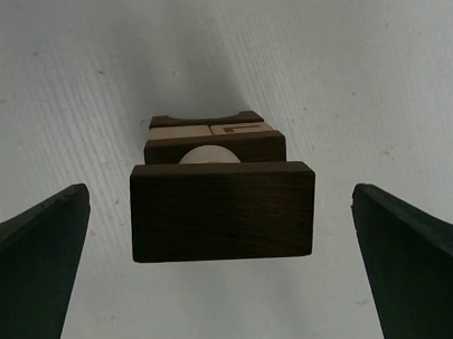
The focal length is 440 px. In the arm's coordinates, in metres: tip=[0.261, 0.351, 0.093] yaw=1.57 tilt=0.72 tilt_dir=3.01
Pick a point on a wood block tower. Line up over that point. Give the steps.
Wood block tower: pixel (222, 210)
Where the gripper would land: (224, 182)
Gap right in the picture: about -0.002 m
Gap up in the picture: about -0.005 m
Picture right, in the arm's axes = (cos(yaw), sin(yaw)) = (cos(1.57), sin(1.57)) = (0.001, 1.000)
Picture up, in the arm's axes = (-sin(yaw), cos(yaw)) = (-1.000, 0.001)
Move = gap right * picture right + gap up * picture up = -0.002 * (0.001, 1.000) + (-0.005) * (-1.000, 0.001) = (0.005, -0.002) m
Goal = tip + move = (0.261, 0.351) + (0.005, -0.002) = (0.266, 0.349) m
Distance to move = sqrt(0.005^2 + (-0.002)^2) = 0.005 m
Already lined up (within 0.02 m)? 0.005 < 0.02, so yes
